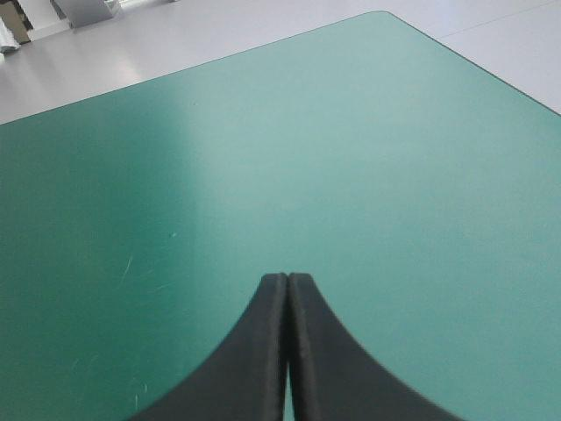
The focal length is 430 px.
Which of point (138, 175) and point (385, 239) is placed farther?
point (138, 175)

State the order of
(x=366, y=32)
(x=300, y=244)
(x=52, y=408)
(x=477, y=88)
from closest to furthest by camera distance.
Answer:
(x=52, y=408)
(x=300, y=244)
(x=477, y=88)
(x=366, y=32)

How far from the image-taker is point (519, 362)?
0.22 metres

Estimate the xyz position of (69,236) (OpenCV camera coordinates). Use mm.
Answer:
(-183, 40, 380)

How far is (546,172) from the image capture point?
324 millimetres

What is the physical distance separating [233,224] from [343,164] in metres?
0.11

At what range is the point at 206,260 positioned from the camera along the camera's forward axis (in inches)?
12.70

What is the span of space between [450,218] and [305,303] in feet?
0.78

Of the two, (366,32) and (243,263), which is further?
(366,32)

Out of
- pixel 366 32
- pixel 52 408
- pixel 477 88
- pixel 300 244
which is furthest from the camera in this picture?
pixel 366 32

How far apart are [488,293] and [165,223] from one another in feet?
0.82

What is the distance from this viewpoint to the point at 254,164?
411 millimetres

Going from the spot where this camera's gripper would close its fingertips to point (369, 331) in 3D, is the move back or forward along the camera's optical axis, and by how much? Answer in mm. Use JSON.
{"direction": "forward", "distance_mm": 128}

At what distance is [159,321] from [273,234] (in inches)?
3.98

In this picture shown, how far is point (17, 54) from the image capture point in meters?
0.91

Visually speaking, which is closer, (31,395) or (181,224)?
(31,395)

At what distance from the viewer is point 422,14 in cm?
63.4

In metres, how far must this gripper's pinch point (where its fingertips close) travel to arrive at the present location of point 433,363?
0.14

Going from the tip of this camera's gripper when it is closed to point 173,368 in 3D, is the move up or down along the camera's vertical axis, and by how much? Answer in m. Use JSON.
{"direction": "down", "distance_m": 0.073}

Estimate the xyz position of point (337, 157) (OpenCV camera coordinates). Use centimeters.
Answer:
(5.2, -3.0, 39.3)

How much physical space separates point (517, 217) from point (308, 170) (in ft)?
0.55

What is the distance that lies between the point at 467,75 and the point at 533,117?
10.2 cm

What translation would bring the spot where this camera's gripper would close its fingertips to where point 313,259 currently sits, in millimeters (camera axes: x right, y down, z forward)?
(22, 16, 180)

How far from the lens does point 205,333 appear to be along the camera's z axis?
0.894 ft

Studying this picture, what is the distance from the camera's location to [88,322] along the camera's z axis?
0.30 metres

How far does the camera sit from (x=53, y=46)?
904 millimetres

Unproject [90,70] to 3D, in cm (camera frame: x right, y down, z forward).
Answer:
(-31.7, -20.1, 73.3)
